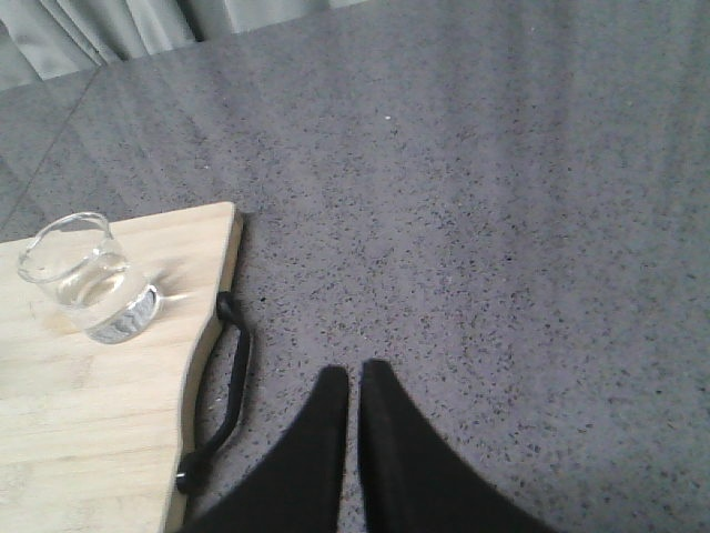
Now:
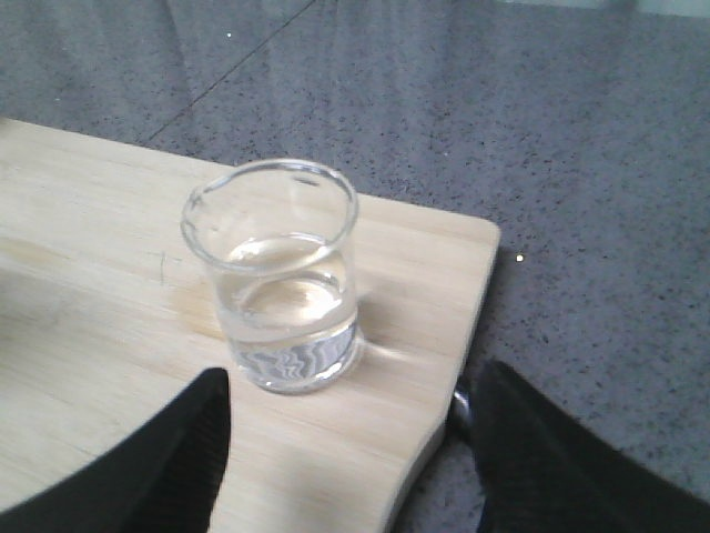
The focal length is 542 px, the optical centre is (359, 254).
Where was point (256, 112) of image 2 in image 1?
[68, 188]
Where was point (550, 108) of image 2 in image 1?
[271, 109]
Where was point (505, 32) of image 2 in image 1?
[237, 60]
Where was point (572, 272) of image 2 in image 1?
[288, 212]
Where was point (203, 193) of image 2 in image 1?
[27, 253]
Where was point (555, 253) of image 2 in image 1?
[278, 205]
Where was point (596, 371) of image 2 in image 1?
[302, 259]
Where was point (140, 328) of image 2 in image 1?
[30, 346]
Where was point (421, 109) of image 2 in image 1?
[185, 141]
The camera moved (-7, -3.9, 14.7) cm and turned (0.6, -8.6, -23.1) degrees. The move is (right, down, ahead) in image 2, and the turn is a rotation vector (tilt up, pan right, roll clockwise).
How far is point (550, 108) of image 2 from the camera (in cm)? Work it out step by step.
Same point in image 1: (271, 109)
Lens distortion: small
Without the rotation = (271, 109) rotated by (-0.6, 8.6, 23.1) degrees = (413, 109)
Shift in x = 413 - 550 = -137 px
Pixels from centre = 413 - 359 = 54 px
Depth = (focal length · move right - pixels from centre · move ahead) / shift = (542 · (-7) - 54 · 14.7) / (-137) = (-3794 - 793.8) / (-137) = -4587.8 / (-137) = 33.5 cm
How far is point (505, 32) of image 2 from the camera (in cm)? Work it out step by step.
Same point in image 1: (237, 60)
Lens distortion: small
Without the rotation = (237, 60) rotated by (-0.6, 8.6, 23.1) degrees = (401, 53)
Shift in x = 401 - 505 = -104 px
Pixels from centre = 401 - 359 = 42 px
Depth = (focal length · move right - pixels from centre · move ahead) / shift = (542 · (-7) - 42 · 14.7) / (-104) = (-3794 - 617.4) / (-104) = -4411.4 / (-104) = 42.4 cm
